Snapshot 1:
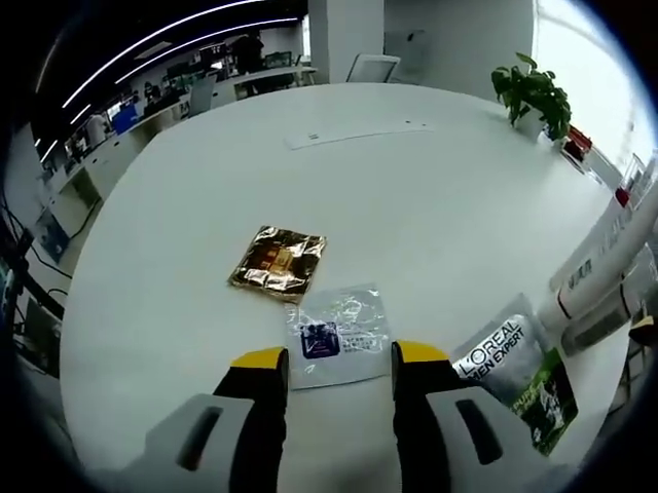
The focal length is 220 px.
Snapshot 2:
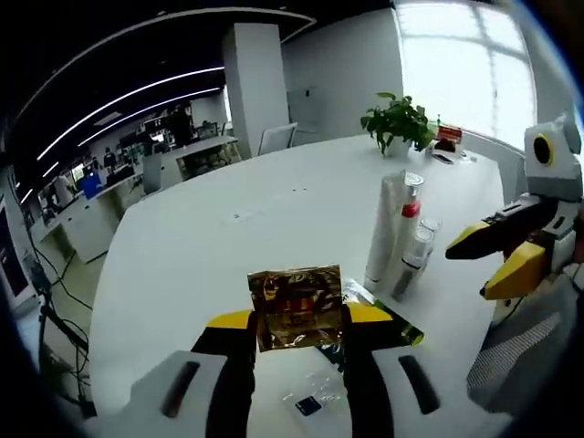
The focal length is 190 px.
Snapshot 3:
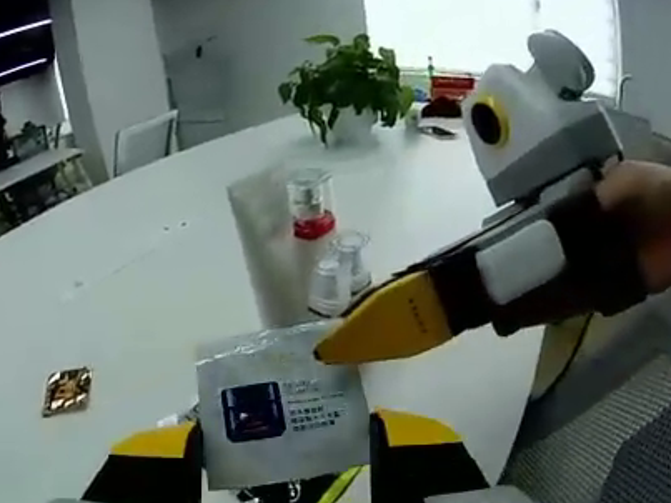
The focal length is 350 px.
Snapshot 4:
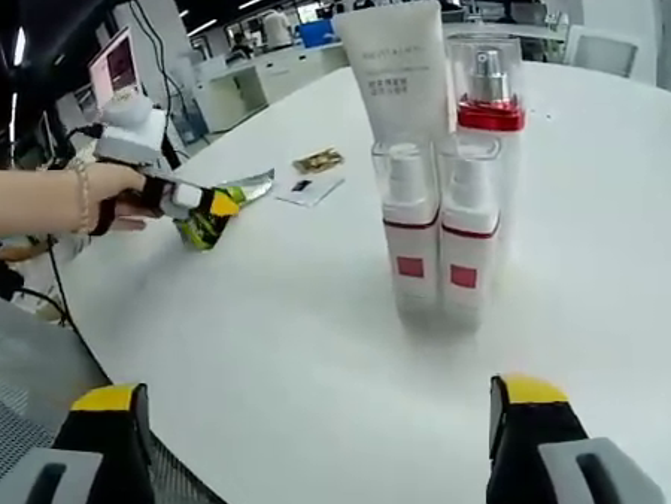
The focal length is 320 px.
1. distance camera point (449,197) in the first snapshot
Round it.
about 22 cm
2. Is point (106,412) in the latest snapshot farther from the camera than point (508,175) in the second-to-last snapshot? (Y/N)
N
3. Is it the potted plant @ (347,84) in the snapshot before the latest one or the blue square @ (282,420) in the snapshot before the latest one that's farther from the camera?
the potted plant
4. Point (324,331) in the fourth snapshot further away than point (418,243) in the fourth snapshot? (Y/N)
Y
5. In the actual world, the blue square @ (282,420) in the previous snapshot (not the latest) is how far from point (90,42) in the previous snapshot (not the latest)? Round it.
about 298 cm
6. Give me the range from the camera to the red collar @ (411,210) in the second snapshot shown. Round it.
about 22 cm
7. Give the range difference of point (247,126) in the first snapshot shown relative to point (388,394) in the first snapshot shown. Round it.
about 28 cm
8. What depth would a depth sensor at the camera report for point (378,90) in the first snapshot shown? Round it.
about 61 cm
